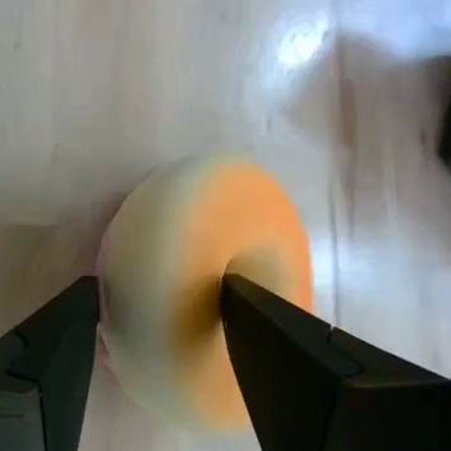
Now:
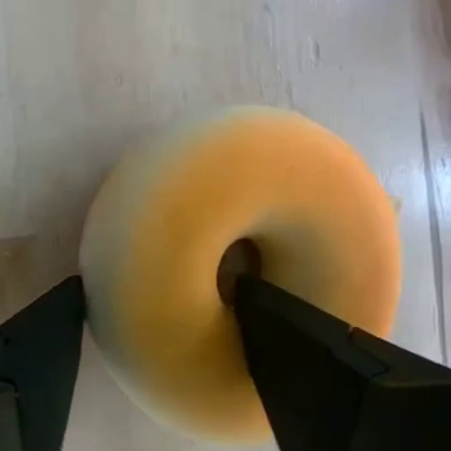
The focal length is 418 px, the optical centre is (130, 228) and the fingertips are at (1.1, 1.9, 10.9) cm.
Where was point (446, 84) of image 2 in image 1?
[345, 166]
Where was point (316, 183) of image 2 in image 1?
[280, 220]
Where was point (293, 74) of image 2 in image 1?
[254, 139]
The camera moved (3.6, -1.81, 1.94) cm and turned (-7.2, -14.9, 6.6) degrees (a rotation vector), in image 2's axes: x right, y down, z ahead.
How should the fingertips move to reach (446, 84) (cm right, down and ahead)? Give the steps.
In image 1: (345, 166)
Lens distortion: small
With the camera's turn undone = (345, 166) rotated by (7.2, 14.9, -6.6) degrees = (505, 55)
Parallax in x = 505 - 446 = 59 px
Pixels from centre = 505 - 130 = 375 px
Depth = (focal length · move right - pixels from centre · move ahead) / parallax = (418 · 3.6 - 375 · 1.94) / 59 = (1504.8 - 727.5) / 59 = 777.3 / 59 = 13.2 cm
Right of the camera ≈ 10.2 cm
Down from the camera ≈ -4.6 cm
Offset = (right, down, depth) - fingertips = (10.2, -4.6, 13.2) - (1.1, 1.9, 10.9) = (9.1, -6.5, 2.3) cm
Would the fingertips close on that exact spot? no
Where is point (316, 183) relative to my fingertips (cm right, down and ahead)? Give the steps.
In image 1: (280, 220)
Lens distortion: small
With the camera's turn undone = (280, 220) rotated by (7.2, 14.9, -6.6) degrees = (416, 135)
Parallax in x = 416 - 316 = 100 px
Pixels from centre = 416 - 130 = 286 px
Depth = (focal length · move right - pixels from centre · move ahead) / parallax = (418 · 3.6 - 286 · 1.94) / 100 = (1504.8 - 554.84) / 100 = 949.96 / 100 = 9.5 cm
Right of the camera = (x - centre x) · depth / focal length = (316 - 130) · 9.5 / 418 = 4.2 cm
Down from the camera = (y - centre y) · depth / focal length = (183 - 228) · 9.5 / 418 = -1.0 cm
Offset = (right, down, depth) - fingertips = (4.2, -1.0, 9.5) - (1.1, 1.9, 10.9) = (3.1, -2.9, -1.4) cm
Would the fingertips close on that exact spot? no
